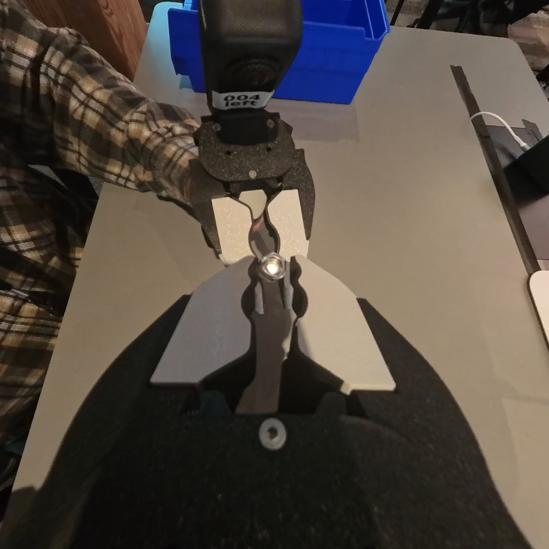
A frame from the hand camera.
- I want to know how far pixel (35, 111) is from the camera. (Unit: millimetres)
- ~269 mm.
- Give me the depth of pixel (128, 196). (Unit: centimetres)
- ~30.8 cm.
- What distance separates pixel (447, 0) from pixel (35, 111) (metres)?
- ~2.806 m.
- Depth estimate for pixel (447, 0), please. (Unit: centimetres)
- ~170.5 cm.
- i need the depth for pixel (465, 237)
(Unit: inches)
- ~12.9 in.
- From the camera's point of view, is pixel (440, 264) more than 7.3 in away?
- Yes.
